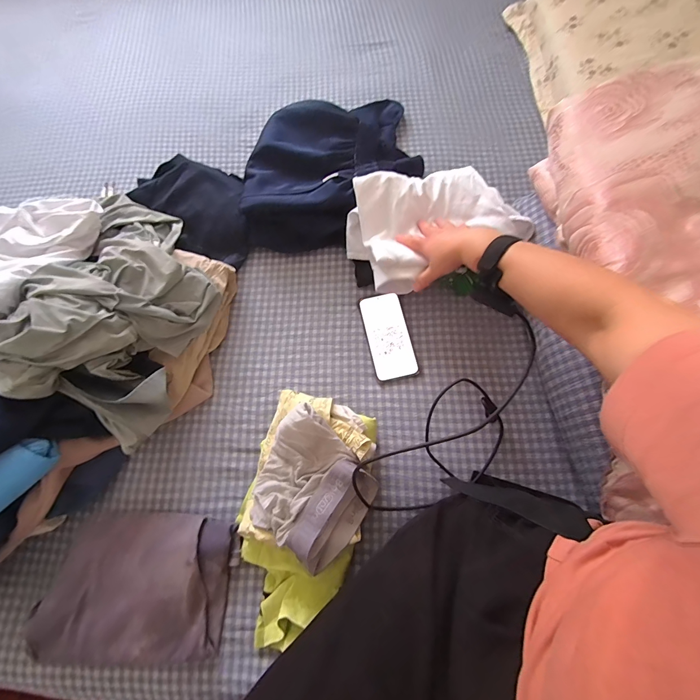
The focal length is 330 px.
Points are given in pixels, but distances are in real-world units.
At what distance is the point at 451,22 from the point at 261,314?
961 millimetres

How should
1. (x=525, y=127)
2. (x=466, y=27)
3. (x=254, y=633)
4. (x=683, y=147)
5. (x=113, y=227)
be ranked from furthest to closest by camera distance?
1. (x=466, y=27)
2. (x=525, y=127)
3. (x=113, y=227)
4. (x=254, y=633)
5. (x=683, y=147)

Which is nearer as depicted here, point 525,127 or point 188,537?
point 188,537

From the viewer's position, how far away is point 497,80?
804 millimetres

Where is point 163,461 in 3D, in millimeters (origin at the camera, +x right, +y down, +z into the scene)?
(-308, 185, 555)

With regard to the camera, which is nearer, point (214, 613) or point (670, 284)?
point (670, 284)

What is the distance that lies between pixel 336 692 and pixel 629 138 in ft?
2.330

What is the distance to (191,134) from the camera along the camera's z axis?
0.785 metres

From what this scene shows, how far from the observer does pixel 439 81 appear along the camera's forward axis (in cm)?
80.6

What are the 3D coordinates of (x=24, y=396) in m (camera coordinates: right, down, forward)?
(-0.423, 0.060, 0.435)

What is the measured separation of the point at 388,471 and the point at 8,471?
0.532 metres

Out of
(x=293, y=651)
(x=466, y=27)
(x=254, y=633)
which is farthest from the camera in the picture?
(x=466, y=27)

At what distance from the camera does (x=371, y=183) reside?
22.44 inches

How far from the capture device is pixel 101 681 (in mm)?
471

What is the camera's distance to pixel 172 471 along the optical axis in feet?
1.802

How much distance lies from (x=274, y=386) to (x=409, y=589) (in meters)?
0.355

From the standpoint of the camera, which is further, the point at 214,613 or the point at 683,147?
the point at 214,613

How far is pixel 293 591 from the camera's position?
0.464 meters

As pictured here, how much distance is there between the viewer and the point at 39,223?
0.564 m

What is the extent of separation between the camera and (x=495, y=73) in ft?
2.678

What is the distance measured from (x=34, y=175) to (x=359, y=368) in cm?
87.1

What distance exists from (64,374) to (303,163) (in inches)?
21.35

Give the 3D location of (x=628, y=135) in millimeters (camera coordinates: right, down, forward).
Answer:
(353, -272, 425)
